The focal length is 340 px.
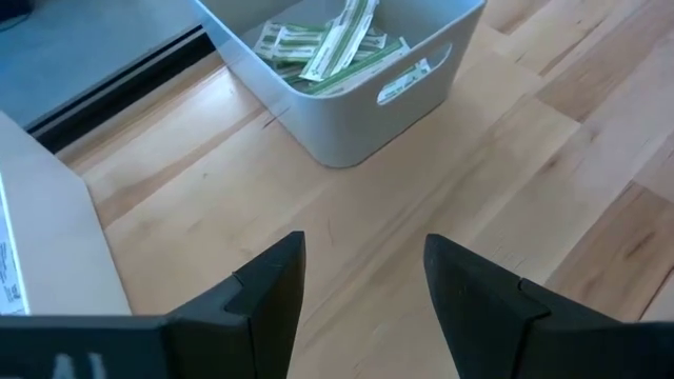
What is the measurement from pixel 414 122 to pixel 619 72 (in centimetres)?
16.4

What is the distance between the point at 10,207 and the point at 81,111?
15.0 centimetres

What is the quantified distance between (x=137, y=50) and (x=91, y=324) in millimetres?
2206

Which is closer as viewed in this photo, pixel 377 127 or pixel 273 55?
pixel 377 127

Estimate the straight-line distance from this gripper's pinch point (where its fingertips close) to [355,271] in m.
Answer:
0.10

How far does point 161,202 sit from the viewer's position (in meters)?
0.25

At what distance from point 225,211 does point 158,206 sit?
0.05m

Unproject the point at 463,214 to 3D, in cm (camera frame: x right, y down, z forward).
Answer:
(8.0, 1.4, 21.9)

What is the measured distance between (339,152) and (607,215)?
0.559 ft

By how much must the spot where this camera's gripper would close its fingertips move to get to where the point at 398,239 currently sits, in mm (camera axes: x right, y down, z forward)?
(27, 10, 106)

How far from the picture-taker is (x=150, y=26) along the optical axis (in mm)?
1903

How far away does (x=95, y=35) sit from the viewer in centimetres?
190.6

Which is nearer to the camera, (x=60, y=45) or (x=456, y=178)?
(x=456, y=178)

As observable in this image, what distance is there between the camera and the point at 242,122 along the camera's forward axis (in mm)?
274

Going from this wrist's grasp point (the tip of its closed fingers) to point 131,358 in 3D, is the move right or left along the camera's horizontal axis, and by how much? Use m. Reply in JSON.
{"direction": "left", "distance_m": 0.031}

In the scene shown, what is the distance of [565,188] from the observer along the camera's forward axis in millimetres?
219

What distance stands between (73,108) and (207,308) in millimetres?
307

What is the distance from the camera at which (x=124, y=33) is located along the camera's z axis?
189.6cm

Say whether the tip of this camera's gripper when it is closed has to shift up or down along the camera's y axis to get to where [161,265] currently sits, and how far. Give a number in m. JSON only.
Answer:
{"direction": "down", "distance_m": 0.029}

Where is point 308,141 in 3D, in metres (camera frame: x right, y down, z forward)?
(-0.021, -0.035, 0.230)

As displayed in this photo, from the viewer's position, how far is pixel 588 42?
27.6 centimetres

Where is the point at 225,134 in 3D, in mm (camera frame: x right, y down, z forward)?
(-90, -47, 270)

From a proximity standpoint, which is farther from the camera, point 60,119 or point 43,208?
point 60,119

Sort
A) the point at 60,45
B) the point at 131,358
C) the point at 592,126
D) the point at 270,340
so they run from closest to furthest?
1. the point at 131,358
2. the point at 270,340
3. the point at 592,126
4. the point at 60,45

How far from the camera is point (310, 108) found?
0.584 feet

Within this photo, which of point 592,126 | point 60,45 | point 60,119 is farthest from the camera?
point 60,45

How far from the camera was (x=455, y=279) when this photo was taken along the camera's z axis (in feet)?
0.27
